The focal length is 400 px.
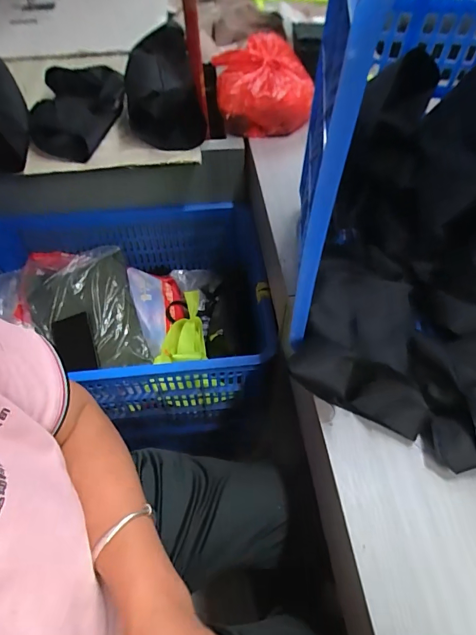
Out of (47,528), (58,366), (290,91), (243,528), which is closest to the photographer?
(47,528)

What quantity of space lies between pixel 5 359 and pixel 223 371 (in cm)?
44.5

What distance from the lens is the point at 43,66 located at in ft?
2.799

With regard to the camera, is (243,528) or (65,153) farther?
(65,153)

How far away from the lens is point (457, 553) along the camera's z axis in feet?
1.379

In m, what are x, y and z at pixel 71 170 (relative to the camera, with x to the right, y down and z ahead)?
(-0.302, -0.266, 0.733)

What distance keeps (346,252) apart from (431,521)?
1.129ft

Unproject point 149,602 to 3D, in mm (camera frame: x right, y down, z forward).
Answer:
(-59, 191, 271)

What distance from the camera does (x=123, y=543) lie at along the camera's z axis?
0.302 m

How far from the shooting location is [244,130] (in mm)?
811

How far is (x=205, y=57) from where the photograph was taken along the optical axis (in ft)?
3.302

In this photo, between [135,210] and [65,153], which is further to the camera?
[135,210]

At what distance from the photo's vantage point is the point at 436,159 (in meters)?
0.493

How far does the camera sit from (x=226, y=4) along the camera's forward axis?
109.7 cm

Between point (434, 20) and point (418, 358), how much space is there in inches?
15.77

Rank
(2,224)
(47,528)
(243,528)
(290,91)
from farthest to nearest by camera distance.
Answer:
(2,224), (290,91), (243,528), (47,528)

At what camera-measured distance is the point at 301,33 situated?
86.2 cm

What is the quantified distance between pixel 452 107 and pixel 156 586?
1.846ft

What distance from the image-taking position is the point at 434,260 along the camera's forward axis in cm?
53.0

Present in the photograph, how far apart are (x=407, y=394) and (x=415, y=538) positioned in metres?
0.152

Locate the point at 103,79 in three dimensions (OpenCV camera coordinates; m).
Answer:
(-0.277, -0.488, 0.828)

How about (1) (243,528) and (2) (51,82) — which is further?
(2) (51,82)

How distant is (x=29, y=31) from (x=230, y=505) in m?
1.286
